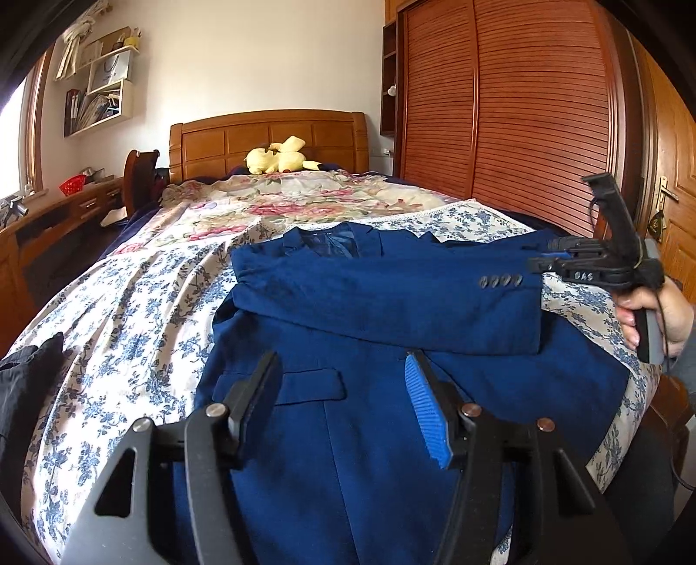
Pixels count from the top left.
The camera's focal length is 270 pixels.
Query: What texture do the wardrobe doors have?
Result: They are covered in narrow horizontal slats.
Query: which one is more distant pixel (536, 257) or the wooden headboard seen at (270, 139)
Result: the wooden headboard seen at (270, 139)
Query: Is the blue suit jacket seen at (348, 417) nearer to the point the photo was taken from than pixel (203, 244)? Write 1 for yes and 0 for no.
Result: 1
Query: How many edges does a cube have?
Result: Twelve edges
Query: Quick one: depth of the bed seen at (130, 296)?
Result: approximately 38.8 centimetres
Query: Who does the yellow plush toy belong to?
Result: The photo doesn't show who owns the plush toy, so I can't tell.
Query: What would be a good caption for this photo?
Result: A blue jacket lies spread out on a bed in a bedroom while a hand holds a black gripper nearby.
